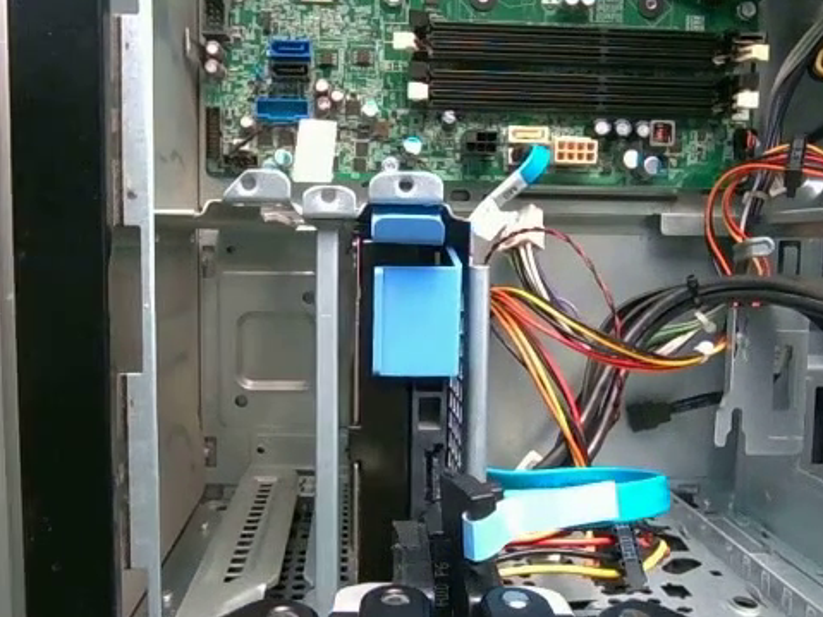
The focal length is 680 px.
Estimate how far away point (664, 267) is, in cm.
32.3
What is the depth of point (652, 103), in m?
0.299
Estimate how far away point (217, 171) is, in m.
0.295
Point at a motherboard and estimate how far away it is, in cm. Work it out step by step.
Pixel: (438, 21)
Opposite edges: (201, 30), (756, 30)
Apparent span = 756 - 201 = 555 px
Actual span: about 24.5 cm
Distance from the camera = focal length * actual span / apparent span = 680 * 24.5 / 555 = 30.0 cm
